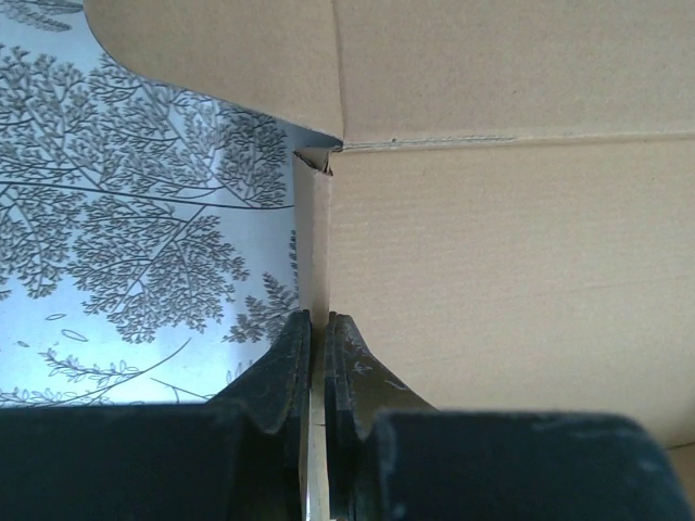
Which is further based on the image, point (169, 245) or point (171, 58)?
point (169, 245)

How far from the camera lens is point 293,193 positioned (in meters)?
0.179

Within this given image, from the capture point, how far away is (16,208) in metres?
0.146

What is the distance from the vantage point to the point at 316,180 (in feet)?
0.431

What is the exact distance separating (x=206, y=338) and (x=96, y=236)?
0.058m

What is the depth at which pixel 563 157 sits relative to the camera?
0.657 feet

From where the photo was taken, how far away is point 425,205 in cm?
19.2

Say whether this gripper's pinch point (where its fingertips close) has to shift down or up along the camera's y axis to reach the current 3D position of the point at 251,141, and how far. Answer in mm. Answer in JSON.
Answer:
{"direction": "up", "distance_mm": 64}

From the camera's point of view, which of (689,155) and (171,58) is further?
(689,155)

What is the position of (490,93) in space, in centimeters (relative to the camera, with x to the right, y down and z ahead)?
(3.9, -4.5, 12.8)

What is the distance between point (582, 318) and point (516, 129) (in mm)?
137

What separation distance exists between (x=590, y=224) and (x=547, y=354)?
67 millimetres

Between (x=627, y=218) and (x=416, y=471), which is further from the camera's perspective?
(x=627, y=218)

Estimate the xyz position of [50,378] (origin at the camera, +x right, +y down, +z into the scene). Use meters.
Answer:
(-0.109, 0.043, 0.166)

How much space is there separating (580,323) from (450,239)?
3.51 inches

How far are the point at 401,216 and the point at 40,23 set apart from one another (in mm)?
136

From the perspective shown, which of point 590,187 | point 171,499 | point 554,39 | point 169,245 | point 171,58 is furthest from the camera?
point 590,187

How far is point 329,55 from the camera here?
0.370 feet

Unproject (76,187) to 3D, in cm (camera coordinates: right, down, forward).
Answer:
(-9.0, -2.4, 15.1)

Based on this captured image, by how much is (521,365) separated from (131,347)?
180 millimetres

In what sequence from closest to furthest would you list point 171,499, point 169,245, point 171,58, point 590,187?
1. point 171,499
2. point 171,58
3. point 169,245
4. point 590,187

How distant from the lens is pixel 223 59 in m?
0.108

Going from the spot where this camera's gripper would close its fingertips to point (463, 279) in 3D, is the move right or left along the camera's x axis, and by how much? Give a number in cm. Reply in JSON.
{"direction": "right", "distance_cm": 5.8}

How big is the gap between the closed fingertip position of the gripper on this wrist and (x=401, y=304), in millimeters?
64

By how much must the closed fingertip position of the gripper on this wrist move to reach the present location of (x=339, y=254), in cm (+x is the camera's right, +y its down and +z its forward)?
(0.4, -2.3, 4.1)

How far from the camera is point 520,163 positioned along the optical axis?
19.6 centimetres

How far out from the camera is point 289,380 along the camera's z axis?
8.8 cm
